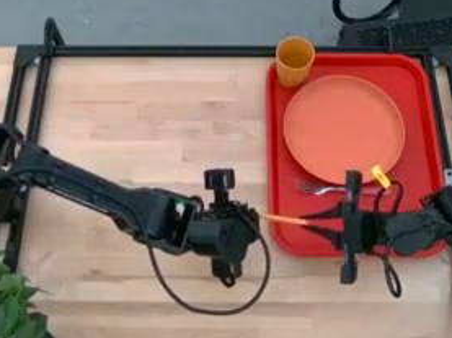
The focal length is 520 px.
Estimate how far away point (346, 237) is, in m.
0.775
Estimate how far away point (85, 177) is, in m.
0.695
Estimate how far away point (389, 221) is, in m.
0.809
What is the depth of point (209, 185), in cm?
87.2
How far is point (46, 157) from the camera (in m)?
0.673
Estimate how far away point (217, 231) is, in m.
0.713
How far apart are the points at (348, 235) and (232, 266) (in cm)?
20.1
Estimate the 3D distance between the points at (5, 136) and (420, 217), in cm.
58.6
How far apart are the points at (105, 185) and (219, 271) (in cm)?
27.3
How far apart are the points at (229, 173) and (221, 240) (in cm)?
15.8
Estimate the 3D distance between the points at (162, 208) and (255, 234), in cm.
16.2
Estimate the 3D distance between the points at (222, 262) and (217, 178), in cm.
13.8
